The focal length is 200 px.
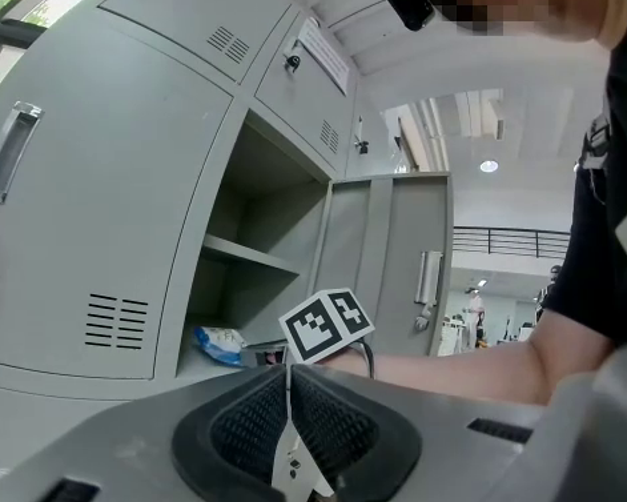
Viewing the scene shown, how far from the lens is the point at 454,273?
229.87 inches

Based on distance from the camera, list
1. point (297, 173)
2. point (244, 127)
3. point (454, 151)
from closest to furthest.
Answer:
point (244, 127) → point (297, 173) → point (454, 151)

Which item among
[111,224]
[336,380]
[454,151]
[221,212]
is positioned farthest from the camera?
[454,151]

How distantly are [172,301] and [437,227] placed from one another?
42.6 centimetres

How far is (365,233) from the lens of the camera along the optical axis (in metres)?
0.39

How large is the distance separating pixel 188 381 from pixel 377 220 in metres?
0.42

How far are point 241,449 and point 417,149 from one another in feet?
19.54

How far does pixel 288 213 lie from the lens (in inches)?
21.91

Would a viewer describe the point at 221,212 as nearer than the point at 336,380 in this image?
No

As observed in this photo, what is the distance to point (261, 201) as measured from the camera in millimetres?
658

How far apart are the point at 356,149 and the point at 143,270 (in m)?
0.58

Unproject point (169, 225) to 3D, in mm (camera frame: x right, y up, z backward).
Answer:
(-167, 33, -199)

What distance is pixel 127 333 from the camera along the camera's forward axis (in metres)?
0.16

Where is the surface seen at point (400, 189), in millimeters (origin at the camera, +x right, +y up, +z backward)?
(173, 122, -389)

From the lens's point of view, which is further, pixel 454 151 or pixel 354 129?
pixel 454 151

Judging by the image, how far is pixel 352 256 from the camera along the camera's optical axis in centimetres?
40.2

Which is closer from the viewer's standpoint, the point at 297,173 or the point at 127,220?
the point at 127,220

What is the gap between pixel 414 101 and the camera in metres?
1.33

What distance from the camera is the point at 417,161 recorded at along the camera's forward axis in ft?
16.67

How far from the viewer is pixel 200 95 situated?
21.3cm

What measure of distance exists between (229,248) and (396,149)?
1.06 meters

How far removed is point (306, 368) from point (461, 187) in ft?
25.86

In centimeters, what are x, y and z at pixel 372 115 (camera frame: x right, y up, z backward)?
(22.5, 49.7, -67.0)
